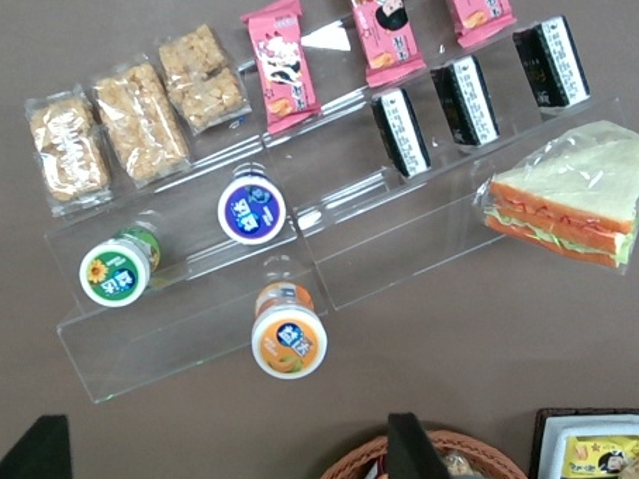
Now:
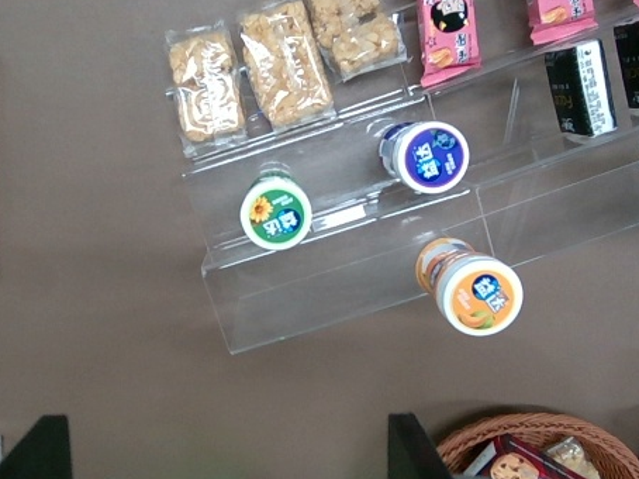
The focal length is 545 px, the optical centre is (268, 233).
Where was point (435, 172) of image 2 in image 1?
[255, 225]
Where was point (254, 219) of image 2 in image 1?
[92, 280]
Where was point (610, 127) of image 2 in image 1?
[424, 167]
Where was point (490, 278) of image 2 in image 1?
[292, 325]
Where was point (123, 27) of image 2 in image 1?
out of view
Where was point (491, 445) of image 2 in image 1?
[376, 465]
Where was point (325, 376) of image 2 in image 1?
[221, 409]
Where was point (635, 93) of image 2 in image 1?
[454, 131]
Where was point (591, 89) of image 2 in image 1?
[401, 134]
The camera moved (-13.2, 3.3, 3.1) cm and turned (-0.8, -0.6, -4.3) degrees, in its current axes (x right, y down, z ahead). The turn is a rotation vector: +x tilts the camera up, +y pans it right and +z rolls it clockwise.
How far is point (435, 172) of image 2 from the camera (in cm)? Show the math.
Same point in image 1: (255, 225)
Lens distortion: small
With the camera's turn undone = (255, 225) rotated by (0.8, 0.6, 4.3) degrees = (262, 217)
Parallax in x = 262 - 435 = -173 px
Pixels from centre = 262 - 268 = -6 px
Depth = (focal length * move right - pixels from centre * move ahead) / parallax = (545 * (-13.2) - (-6) * 3.1) / (-173) = (-7194 - (-18.6)) / (-173) = -7175.4 / (-173) = 41.5 cm
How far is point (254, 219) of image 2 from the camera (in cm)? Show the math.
Same point in image 1: (92, 280)
Lens distortion: small
With the camera's turn undone = (92, 280) rotated by (0.8, 0.6, 4.3) degrees = (96, 259)
Parallax in x = 96 - 254 = -158 px
Pixels from centre = 96 - 268 = -172 px
Depth = (focal length * move right - pixels from centre * move ahead) / parallax = (545 * (-13.2) - (-172) * 3.1) / (-158) = (-7194 - (-533.2)) / (-158) = -6660.8 / (-158) = 42.2 cm
